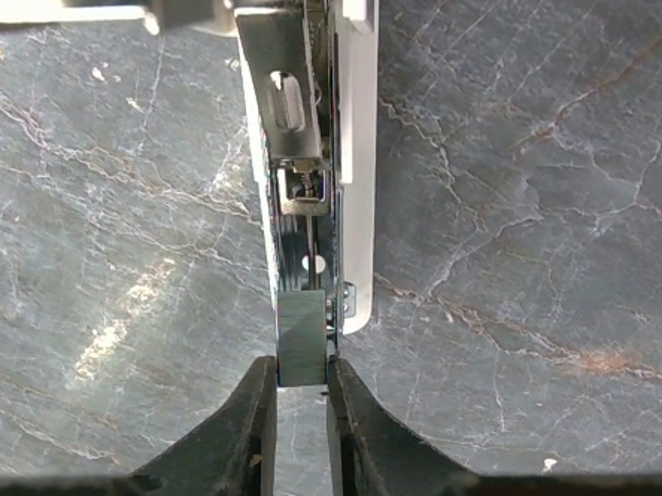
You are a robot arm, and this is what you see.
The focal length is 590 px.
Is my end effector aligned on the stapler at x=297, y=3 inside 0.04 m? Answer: no
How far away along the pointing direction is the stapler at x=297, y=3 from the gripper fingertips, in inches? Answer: I'd say 0.7 in.
